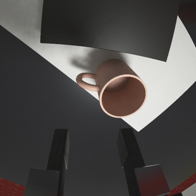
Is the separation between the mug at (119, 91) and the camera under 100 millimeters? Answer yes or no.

no

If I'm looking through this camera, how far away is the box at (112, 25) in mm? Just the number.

189

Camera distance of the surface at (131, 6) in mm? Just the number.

176

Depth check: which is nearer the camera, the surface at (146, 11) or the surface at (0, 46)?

surface at (146, 11)

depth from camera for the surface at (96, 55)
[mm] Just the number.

258

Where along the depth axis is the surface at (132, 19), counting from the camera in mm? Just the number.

187

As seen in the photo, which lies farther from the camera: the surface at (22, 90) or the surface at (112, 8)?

surface at (22, 90)

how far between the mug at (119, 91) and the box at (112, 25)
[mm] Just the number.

144

